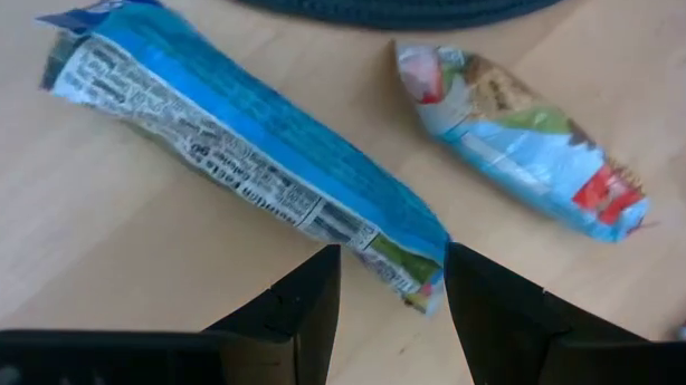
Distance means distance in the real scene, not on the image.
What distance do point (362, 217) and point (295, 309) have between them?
36 mm

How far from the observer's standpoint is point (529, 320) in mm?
61

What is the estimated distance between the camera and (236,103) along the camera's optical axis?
0.279 ft

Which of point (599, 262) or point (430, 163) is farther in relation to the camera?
point (599, 262)

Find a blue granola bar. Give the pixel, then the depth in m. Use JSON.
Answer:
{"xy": [245, 148], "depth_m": 0.086}

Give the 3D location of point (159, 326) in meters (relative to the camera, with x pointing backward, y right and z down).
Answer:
(-0.111, -0.057, 0.041)

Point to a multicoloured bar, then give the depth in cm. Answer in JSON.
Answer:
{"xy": [518, 143], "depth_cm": 11.8}

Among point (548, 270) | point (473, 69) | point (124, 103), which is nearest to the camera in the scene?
point (124, 103)

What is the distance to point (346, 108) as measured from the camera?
12.1cm

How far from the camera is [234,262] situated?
116mm

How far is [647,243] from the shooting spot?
18.4 cm

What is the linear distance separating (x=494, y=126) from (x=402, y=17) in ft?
0.156

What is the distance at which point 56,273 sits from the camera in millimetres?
100

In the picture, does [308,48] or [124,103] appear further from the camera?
[308,48]

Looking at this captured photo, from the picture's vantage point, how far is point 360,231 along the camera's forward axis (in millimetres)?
97

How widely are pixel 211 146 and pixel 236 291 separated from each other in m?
0.053

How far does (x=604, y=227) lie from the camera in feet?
0.461

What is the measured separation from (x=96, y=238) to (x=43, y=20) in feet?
0.187

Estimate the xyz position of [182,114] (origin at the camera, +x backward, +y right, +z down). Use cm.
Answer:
(-8.5, -3.7, -1.8)
